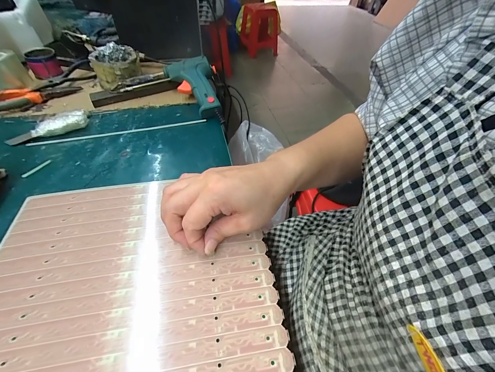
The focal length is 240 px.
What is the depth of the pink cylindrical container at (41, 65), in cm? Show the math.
Opposite edges: (36, 48), (49, 78)
Actual size ≈ 7.2 cm
Size in pixels = √((49 − 36)² + (78 − 48)²) = 33 px
Depth = focal length × actual size / size in pixels = 240 × 7.2 / 33 = 52.4 cm
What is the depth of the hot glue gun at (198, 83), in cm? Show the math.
Opposite edges: (189, 58), (203, 118)
Actual size ≈ 11.7 cm
Size in pixels = √((203 − 189)² + (118 − 58)²) = 62 px
Depth = focal length × actual size / size in pixels = 240 × 11.7 / 62 = 45.3 cm
